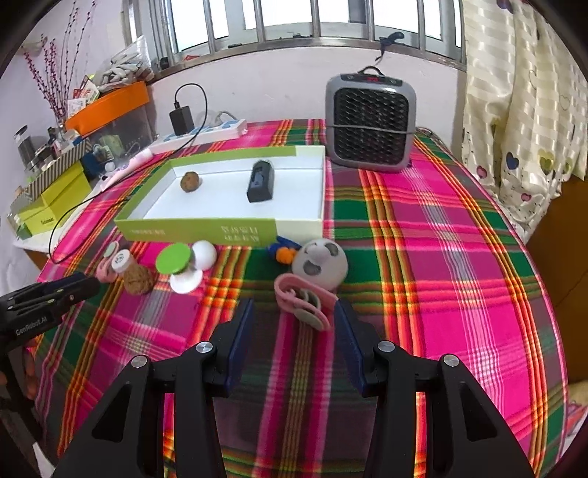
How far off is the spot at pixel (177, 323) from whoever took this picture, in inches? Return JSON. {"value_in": 6.2}
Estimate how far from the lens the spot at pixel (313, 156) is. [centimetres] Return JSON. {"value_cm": 27.7}
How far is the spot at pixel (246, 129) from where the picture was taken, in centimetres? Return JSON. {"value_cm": 44.8}
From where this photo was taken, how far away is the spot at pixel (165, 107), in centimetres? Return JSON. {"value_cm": 51.9}
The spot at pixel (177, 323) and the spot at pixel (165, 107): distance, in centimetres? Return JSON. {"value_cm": 68.1}
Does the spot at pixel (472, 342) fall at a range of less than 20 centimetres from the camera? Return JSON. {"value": true}
